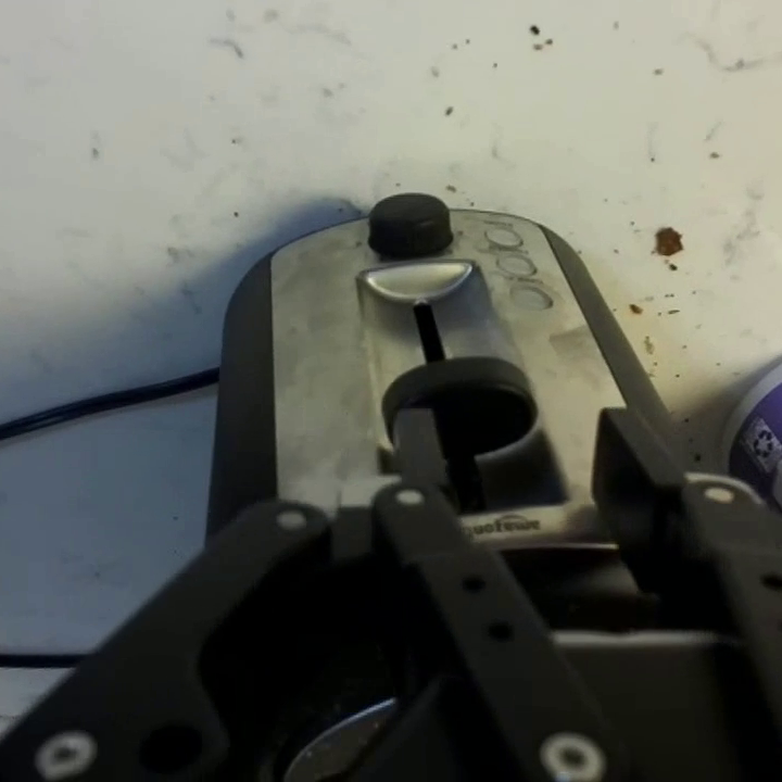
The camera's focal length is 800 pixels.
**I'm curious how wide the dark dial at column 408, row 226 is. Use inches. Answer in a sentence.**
Edge to edge, the dark dial at column 408, row 226 spans 1.1 inches.

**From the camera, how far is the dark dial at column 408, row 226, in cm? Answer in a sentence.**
From the lens, the dark dial at column 408, row 226 is about 25.9 centimetres away.

